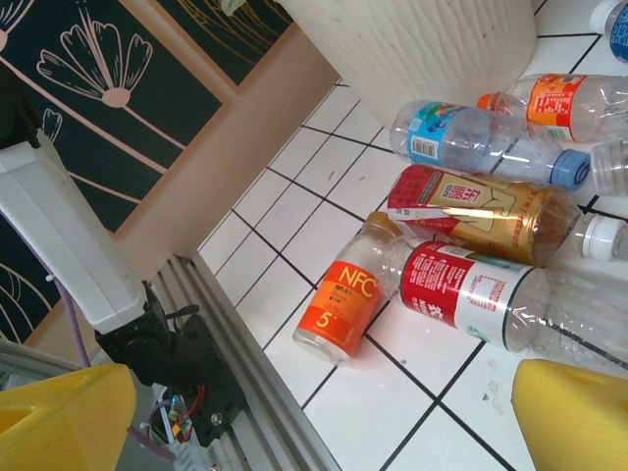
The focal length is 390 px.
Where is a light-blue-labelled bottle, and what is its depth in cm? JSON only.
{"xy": [433, 132], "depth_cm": 37.8}
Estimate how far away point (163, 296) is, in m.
0.692
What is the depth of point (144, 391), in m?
0.579
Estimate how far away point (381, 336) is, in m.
0.373
